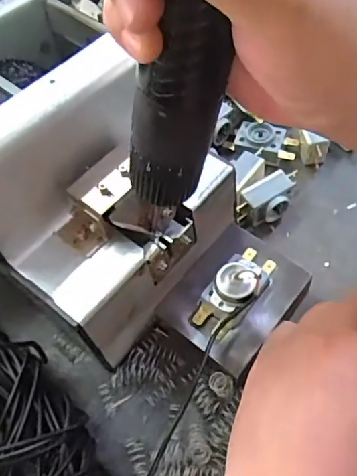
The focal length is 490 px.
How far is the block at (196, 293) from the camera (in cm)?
31.2
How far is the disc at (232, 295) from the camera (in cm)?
30.0
